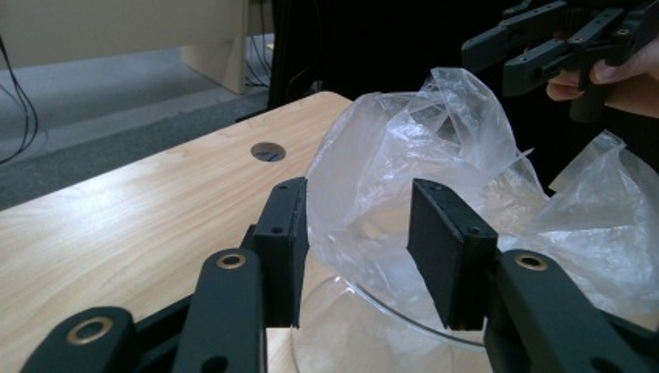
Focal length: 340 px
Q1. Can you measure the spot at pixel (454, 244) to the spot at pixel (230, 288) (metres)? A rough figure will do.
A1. Best guess: 0.05 metres.

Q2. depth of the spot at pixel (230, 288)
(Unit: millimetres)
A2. Its depth is about 60 millimetres.

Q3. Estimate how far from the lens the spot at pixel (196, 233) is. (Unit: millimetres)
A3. It's roughly 345 millimetres from the lens.

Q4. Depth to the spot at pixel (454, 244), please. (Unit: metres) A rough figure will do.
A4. Its depth is about 0.08 metres.

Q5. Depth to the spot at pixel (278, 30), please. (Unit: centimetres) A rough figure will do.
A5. Its depth is about 144 centimetres.

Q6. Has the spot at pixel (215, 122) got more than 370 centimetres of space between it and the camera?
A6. nope

